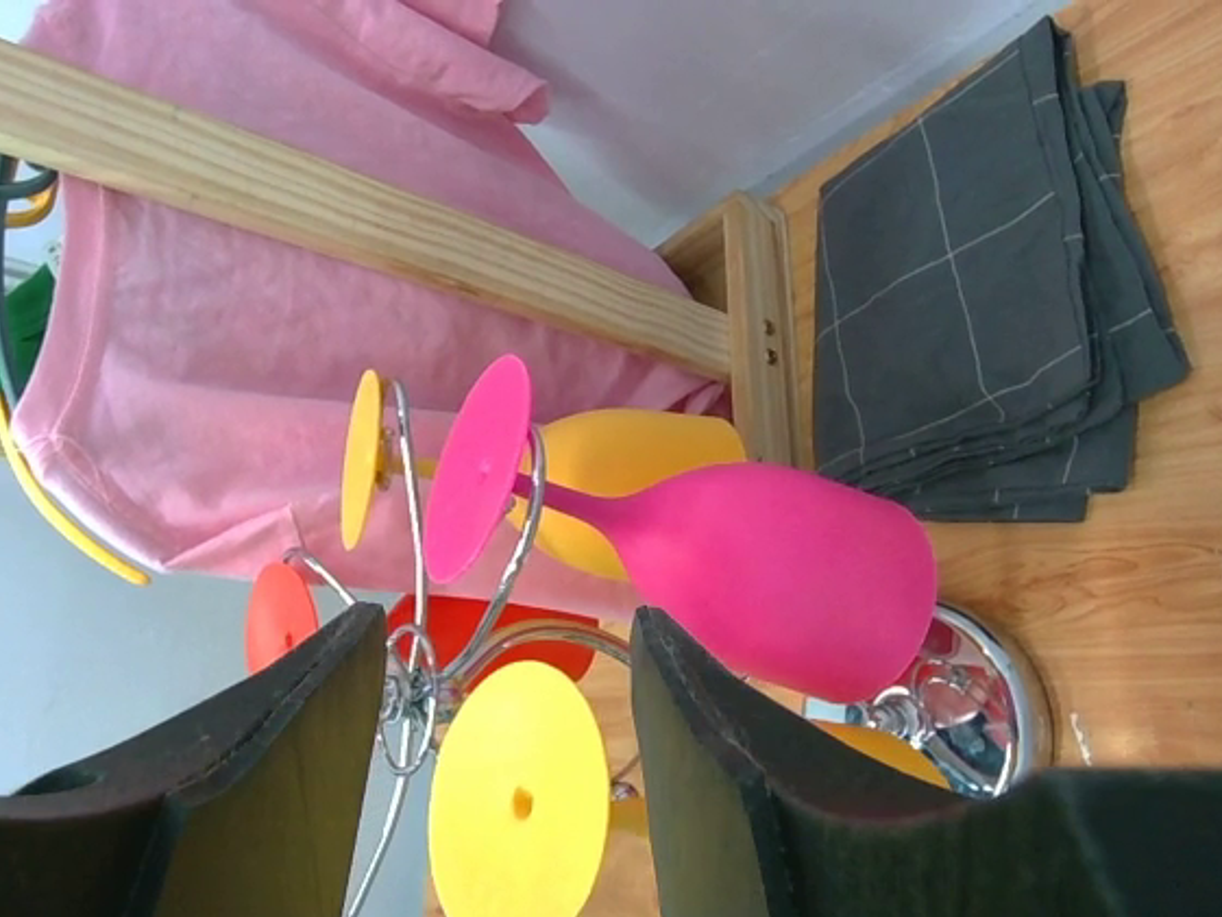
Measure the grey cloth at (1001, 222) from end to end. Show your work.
True span ≈ 27.2 cm
Edges: (1001, 51), (1001, 519)
Span in pixels = 519 - 51 = 468 px
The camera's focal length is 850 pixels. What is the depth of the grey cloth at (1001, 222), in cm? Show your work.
Depth = focal length * true span / span in pixels = 850 * 27.2 / 468 = 49.4 cm
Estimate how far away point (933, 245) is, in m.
0.499
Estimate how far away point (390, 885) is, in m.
1.013
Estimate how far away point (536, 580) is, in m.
0.432
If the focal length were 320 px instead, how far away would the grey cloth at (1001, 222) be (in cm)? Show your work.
Depth = focal length * true span / span in pixels = 320 * 27.2 / 468 = 18.6 cm
